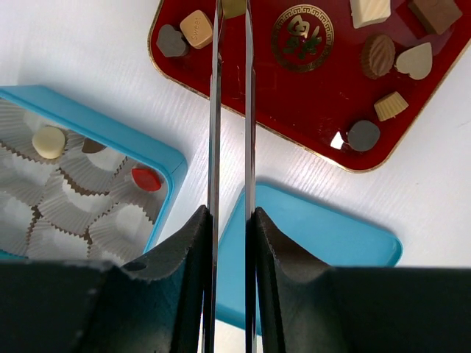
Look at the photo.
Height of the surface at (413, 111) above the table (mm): 16
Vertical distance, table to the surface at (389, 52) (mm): 15
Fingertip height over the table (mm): 146
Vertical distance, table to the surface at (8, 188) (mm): 24
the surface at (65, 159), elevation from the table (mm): 25
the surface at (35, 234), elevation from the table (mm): 25
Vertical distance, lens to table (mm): 280
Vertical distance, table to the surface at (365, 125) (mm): 16
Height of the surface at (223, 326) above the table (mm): 0
